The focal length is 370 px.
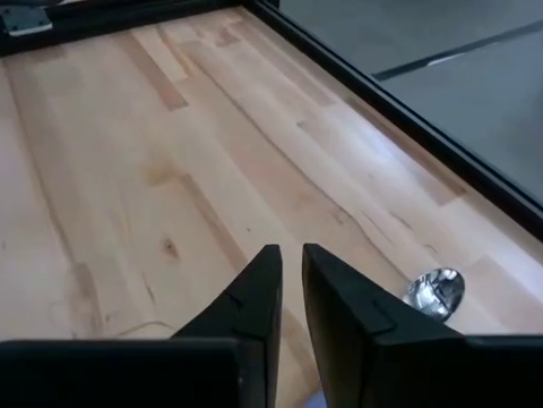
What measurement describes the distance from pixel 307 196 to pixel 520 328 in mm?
200

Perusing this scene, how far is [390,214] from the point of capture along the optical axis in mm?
341

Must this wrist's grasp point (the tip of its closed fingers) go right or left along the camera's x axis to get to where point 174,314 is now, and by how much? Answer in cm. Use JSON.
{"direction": "left", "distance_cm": 7.9}

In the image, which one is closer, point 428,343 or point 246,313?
point 428,343

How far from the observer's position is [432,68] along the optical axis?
7.318 feet

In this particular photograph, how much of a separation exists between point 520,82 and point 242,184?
8.192ft

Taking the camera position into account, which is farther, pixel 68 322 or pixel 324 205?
pixel 324 205

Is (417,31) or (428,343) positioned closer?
(428,343)

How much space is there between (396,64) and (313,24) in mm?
636

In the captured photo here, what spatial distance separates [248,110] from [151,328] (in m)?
0.256

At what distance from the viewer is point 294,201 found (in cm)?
34.2

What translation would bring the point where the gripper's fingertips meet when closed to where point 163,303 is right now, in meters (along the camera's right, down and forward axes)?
(-0.089, 0.055, 0.163)

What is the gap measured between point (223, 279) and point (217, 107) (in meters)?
0.212

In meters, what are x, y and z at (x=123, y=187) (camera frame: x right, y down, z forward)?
(-0.135, -0.015, 0.334)

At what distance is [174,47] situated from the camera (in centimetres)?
49.0

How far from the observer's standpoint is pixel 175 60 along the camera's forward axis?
47.1cm

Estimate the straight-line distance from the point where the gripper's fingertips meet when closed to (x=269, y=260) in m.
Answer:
0.019

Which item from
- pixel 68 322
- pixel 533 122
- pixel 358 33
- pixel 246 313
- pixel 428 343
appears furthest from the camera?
pixel 358 33

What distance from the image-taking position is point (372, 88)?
0.431 m

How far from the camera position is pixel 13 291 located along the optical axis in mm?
265

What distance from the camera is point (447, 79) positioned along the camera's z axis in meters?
2.168

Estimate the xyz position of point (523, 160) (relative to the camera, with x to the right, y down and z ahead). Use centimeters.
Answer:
(120.2, -20.8, 177.1)

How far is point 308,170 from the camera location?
0.366m

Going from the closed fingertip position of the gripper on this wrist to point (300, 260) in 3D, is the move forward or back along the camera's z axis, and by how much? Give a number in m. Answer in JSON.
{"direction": "forward", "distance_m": 0.197}

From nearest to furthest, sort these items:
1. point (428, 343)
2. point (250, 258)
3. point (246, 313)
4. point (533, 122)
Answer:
point (428, 343) → point (246, 313) → point (250, 258) → point (533, 122)

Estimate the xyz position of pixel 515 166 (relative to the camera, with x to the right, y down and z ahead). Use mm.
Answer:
(1147, -178, 1744)

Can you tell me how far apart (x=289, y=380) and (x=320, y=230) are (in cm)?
12.6
